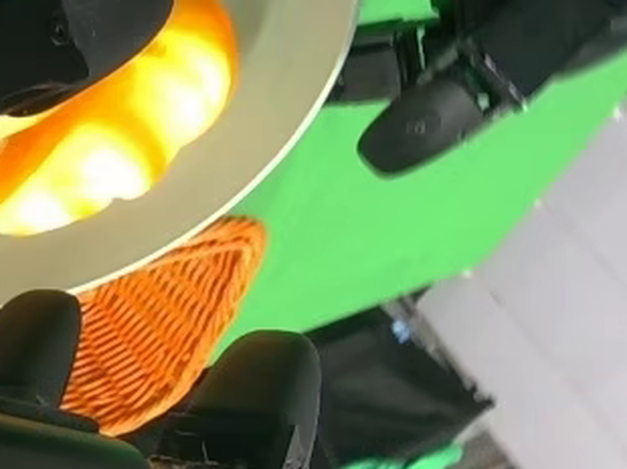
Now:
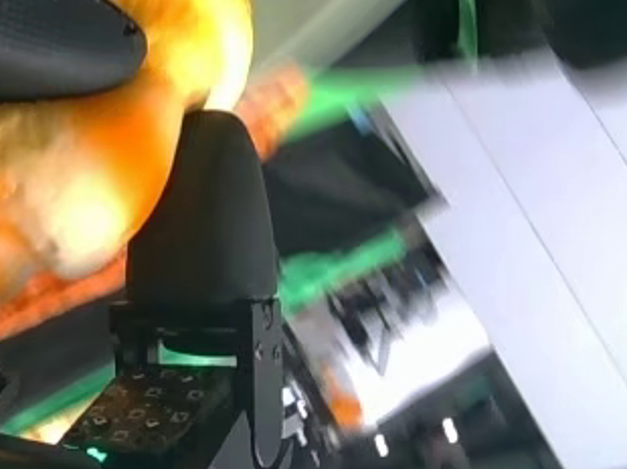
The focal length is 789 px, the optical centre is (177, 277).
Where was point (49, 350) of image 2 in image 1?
out of view
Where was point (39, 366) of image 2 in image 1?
out of view
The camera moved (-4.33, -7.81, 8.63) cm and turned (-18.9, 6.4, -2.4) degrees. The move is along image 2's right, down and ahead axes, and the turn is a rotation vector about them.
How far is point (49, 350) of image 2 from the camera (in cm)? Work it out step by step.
In image 1: out of view, so can't triangulate
Depth ≈ 92.1 cm
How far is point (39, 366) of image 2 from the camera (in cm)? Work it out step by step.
In image 1: out of view, so can't triangulate
Depth ≈ 91.0 cm
